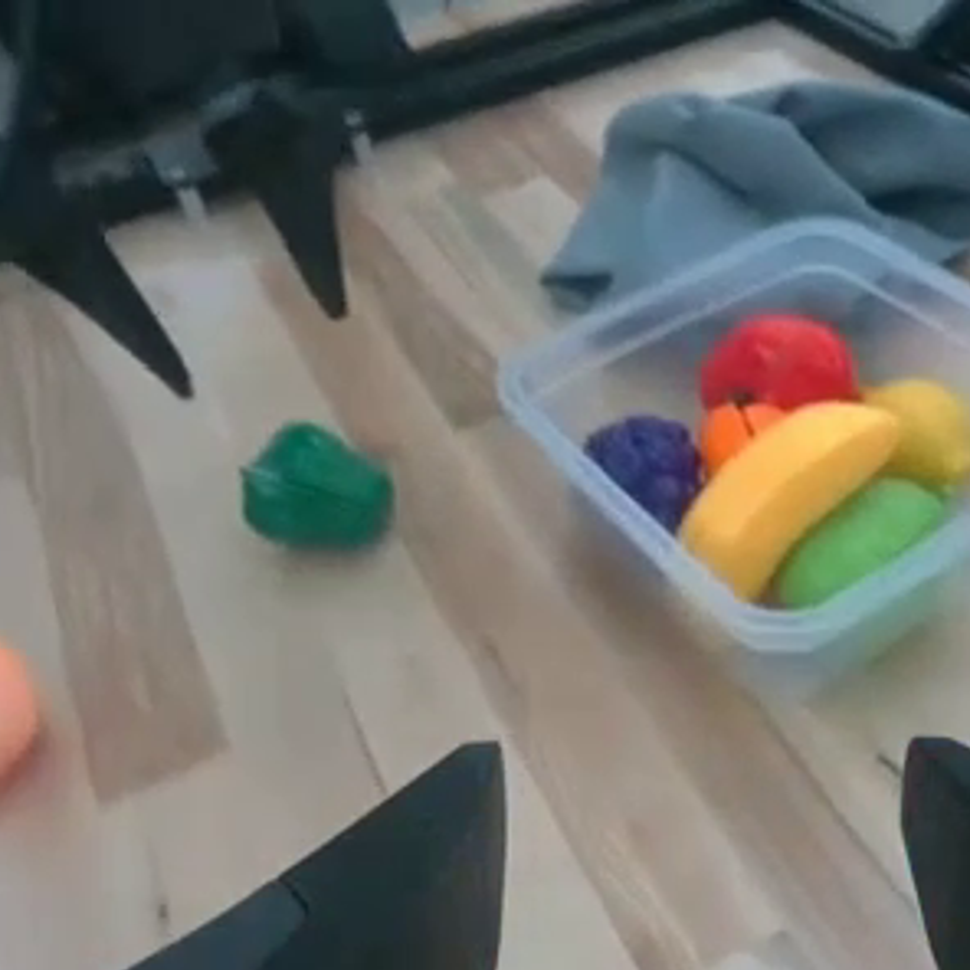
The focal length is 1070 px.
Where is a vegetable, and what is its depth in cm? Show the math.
Position in the image: (781, 358)
Endpoints: (706, 362), (850, 362)
Size in pixels = 850 − 706 = 144 px
Actual size ≈ 5.5 cm
Distance = focal length × actual size ÷ size in pixels = 1070 × 5.5 ÷ 144 = 40.9 cm
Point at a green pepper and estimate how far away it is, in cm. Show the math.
Position in the image: (316, 489)
Endpoints: (244, 485), (391, 485)
Size in pixels = 391 − 244 = 147 px
Actual size ≈ 5.5 cm
Distance = focal length × actual size ÷ size in pixels = 1070 × 5.5 ÷ 147 = 40.0 cm
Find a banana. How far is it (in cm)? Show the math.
Position in the image: (811, 460)
Endpoints: (749, 443), (825, 515)
Size in pixels = √((825 − 749)² + (515 − 443)²) = 105 px
Actual size ≈ 3.4 cm
Distance = focal length × actual size ÷ size in pixels = 1070 × 3.4 ÷ 105 = 34.6 cm
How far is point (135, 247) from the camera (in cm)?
60.5
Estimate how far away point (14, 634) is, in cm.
41.3
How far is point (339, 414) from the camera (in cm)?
48.5
